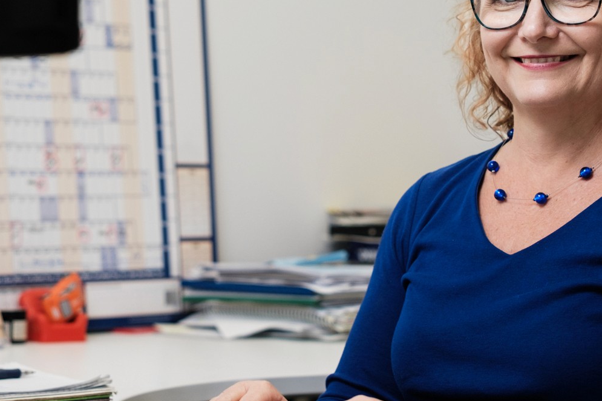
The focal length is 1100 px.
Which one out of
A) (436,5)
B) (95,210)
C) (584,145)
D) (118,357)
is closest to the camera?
(584,145)

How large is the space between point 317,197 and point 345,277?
460mm

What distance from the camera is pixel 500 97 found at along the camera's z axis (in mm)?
1658

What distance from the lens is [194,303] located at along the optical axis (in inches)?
88.4

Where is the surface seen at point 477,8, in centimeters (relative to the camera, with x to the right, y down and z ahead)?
(24, -26, 150)

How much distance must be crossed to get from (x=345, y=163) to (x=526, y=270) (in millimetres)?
1283

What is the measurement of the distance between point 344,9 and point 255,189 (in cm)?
50

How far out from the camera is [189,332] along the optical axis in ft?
7.07

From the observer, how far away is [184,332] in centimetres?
216

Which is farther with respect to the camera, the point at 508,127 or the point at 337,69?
the point at 337,69

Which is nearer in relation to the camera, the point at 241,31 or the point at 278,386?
the point at 278,386

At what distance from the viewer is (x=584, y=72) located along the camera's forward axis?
1396 millimetres

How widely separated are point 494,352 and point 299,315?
0.82 meters

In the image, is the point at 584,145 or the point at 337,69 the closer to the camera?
the point at 584,145

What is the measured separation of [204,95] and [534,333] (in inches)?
48.1

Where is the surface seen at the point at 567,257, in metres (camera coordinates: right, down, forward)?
(0.31, 0.07, 1.29)

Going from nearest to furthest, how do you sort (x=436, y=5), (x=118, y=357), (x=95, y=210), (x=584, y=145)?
(x=584, y=145)
(x=118, y=357)
(x=95, y=210)
(x=436, y=5)

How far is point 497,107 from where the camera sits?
1.68m

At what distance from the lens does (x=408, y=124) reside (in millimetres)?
2716

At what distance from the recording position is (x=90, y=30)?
2.21 metres

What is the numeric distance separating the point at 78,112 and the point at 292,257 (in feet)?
1.94

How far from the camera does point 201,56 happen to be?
2.33 metres

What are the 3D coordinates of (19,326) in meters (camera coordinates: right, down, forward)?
(-0.52, 0.23, 2.04)
